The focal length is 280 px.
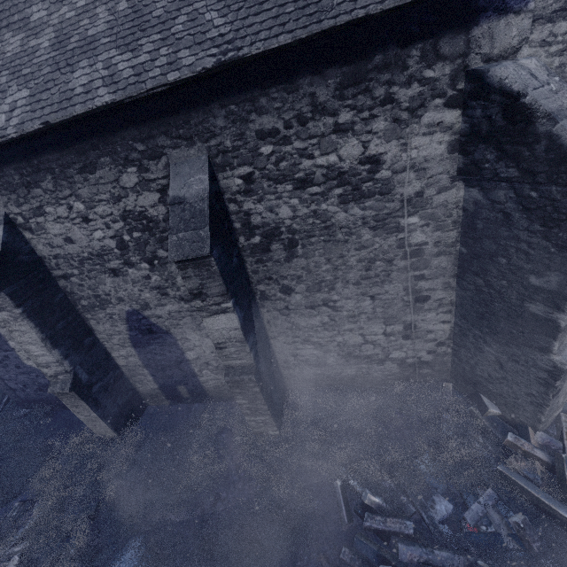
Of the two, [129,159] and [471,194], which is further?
[129,159]

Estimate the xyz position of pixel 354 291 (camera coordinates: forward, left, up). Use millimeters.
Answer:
(5438, -1368, -161)

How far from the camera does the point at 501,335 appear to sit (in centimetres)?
472

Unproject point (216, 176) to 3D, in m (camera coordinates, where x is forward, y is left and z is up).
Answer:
(4.61, 1.09, 1.73)

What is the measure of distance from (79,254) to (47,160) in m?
1.78

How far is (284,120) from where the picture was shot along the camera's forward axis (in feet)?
13.4

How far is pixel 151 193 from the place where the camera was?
4891 millimetres

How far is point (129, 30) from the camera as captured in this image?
3848 mm

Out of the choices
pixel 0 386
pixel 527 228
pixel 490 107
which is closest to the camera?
pixel 490 107

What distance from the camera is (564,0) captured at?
475cm

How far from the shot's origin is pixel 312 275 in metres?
5.36

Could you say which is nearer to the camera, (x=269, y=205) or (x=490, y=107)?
(x=490, y=107)

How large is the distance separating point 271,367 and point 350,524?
118 inches

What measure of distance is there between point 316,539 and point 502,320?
4645mm

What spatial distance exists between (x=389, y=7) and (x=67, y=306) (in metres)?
7.69

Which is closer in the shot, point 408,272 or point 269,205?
point 269,205

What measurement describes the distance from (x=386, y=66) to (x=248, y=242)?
3202 millimetres

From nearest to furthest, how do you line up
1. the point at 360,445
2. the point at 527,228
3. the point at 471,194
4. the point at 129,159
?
the point at 527,228
the point at 471,194
the point at 129,159
the point at 360,445

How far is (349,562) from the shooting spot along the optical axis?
4.38 meters

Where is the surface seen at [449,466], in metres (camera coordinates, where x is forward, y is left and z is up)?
(4.99, -2.92, -3.22)

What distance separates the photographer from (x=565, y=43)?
5.02m

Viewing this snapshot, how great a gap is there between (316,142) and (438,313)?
3869mm

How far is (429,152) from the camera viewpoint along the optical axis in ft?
13.3
